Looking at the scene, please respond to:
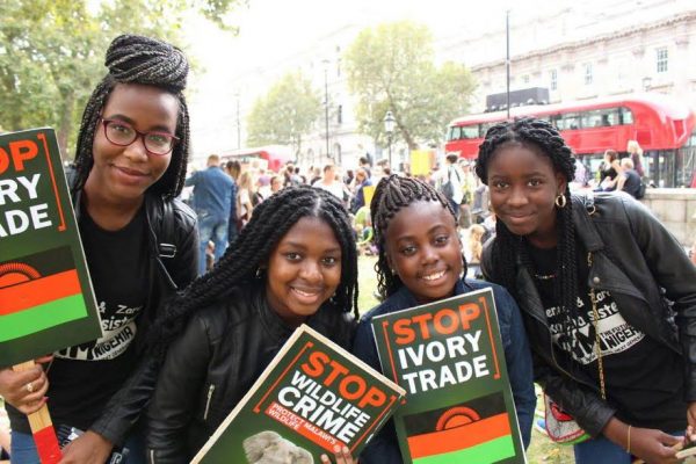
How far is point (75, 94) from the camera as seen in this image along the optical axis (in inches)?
818

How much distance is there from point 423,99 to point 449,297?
4143 centimetres

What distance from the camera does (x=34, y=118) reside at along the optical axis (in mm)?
19609

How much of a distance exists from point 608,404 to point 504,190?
3.13ft

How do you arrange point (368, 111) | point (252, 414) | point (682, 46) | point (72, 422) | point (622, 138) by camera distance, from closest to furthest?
point (252, 414), point (72, 422), point (622, 138), point (682, 46), point (368, 111)

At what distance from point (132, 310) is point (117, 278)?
0.13 metres

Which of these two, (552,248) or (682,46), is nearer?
(552,248)

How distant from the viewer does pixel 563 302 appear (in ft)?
7.40

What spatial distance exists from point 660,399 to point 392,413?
3.77 ft

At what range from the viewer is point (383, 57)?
138 ft

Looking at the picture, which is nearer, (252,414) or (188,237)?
(252,414)

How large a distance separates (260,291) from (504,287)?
0.95 metres

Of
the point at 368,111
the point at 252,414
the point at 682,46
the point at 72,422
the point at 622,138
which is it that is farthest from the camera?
the point at 368,111

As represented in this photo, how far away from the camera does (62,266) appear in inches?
73.8

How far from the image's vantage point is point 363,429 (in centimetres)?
185

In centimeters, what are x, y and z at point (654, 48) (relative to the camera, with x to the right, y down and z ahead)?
(2018, -1209, 3912)

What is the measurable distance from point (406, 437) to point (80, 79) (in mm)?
21854

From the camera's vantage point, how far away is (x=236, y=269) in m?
2.06

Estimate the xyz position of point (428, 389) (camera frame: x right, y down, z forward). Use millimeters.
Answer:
(264, 515, 1948)

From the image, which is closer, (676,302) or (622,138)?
(676,302)

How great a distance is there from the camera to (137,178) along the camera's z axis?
1.95 metres

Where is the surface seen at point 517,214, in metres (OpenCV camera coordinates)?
(0.62, -0.07, 2.16)

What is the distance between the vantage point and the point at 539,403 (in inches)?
186
